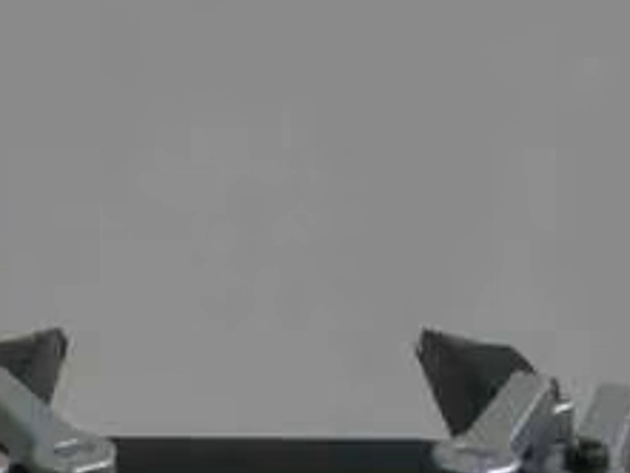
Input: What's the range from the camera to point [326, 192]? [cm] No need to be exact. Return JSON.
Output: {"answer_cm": 54}
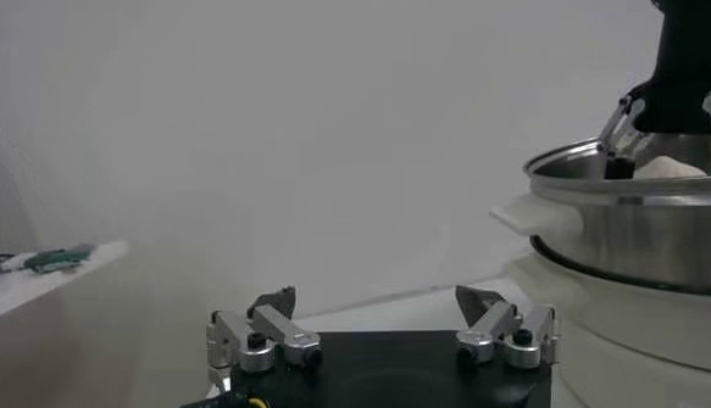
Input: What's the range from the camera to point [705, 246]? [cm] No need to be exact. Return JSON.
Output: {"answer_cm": 24}
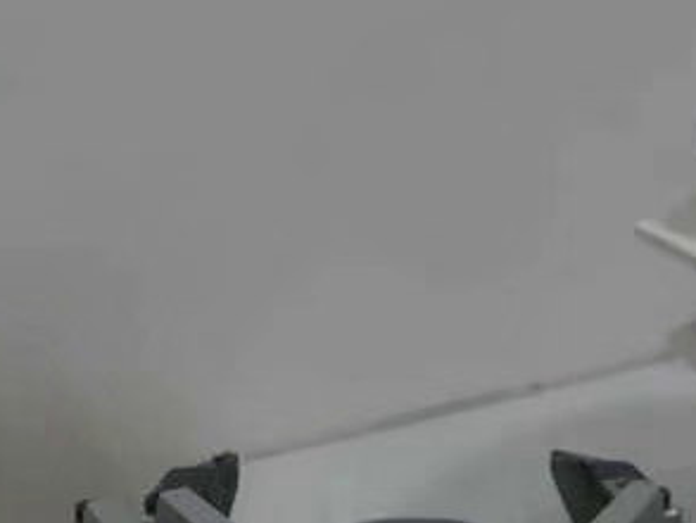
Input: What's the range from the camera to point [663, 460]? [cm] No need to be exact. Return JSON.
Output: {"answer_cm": 52}
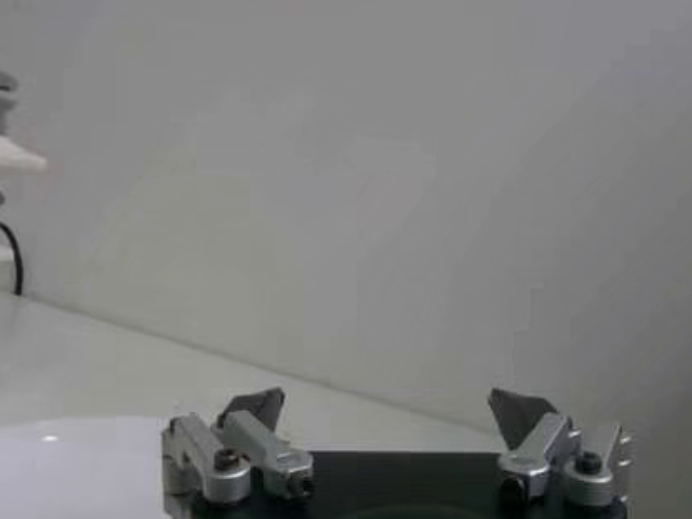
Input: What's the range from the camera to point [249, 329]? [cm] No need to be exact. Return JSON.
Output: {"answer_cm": 62}
